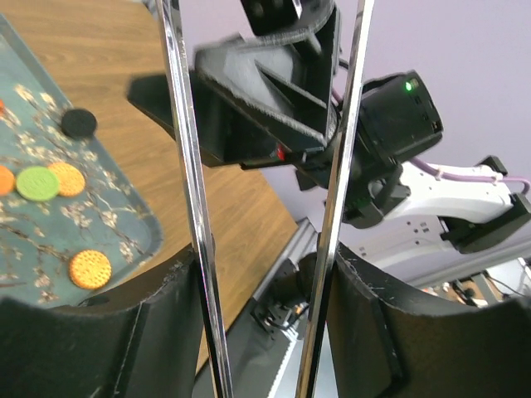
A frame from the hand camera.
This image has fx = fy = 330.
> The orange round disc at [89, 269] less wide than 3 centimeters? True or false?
false
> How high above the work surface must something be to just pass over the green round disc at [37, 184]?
2.0 centimeters
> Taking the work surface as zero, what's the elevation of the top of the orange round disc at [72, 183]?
1.6 centimeters
